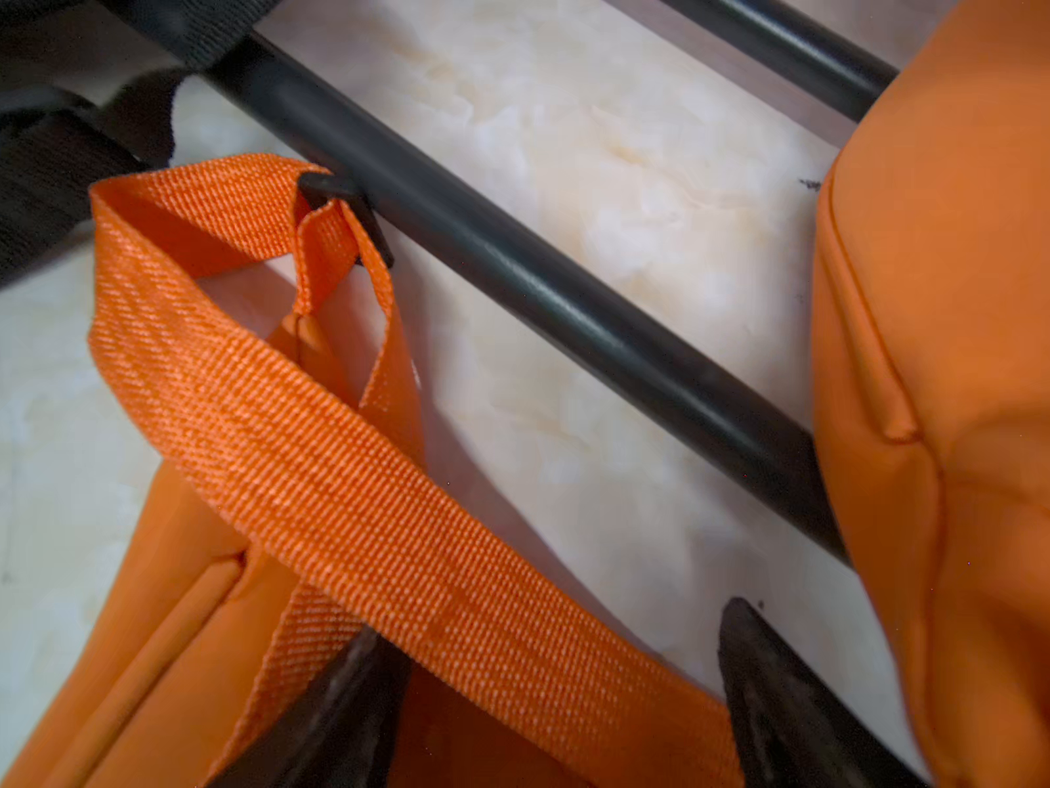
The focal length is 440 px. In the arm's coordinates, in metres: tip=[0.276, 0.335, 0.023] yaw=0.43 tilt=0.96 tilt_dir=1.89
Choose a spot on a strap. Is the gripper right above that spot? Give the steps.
Strap: pixel (283, 458)
Spot straight below the gripper: (566, 630)
Offset right in the picture ≈ -0.054 m
Offset up in the picture ≈ 0.024 m
Picture right, in the arm's axes = (cos(yaw), sin(yaw)) = (cos(0.43), sin(0.43)) = (0.909, 0.417)
Picture up, in the arm's axes = (-sin(yaw), cos(yaw)) = (-0.417, 0.909)
Move = offset right × picture right + offset up × picture up = -0.054 × (0.909, 0.417) + 0.024 × (-0.417, 0.909) = (-0.059, -0.001) m
Target = tip + move = (0.276, 0.335) + (-0.059, -0.001) = (0.217, 0.334) m
Length of the move = √((-0.059)² + (-0.001)²) = 0.059 m
Lined up (within 0.02 m)? 0.059 ≥ 0.02, so no
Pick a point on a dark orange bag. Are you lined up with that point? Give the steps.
Dark orange bag: pixel (1014, 241)
Spot straight below the gripper: (566, 630)
Offset right in the picture ≈ 0.081 m
Offset up in the picture ≈ 0.064 m
Picture right, in the arm's axes = (cos(yaw), sin(yaw)) = (cos(0.43), sin(0.43)) = (0.909, 0.417)
Picture up, in the arm's axes = (-sin(yaw), cos(yaw)) = (-0.417, 0.909)
Move = offset right × picture right + offset up × picture up = 0.081 × (0.909, 0.417) + 0.064 × (-0.417, 0.909) = (0.047, 0.092) m
Target = tip + move = (0.276, 0.335) + (0.047, 0.092) = (0.323, 0.427) m
Length of the move = √(0.047² + 0.092²) = 0.103 m
Lined up (within 0.02 m)? 0.103 ≥ 0.02, so no
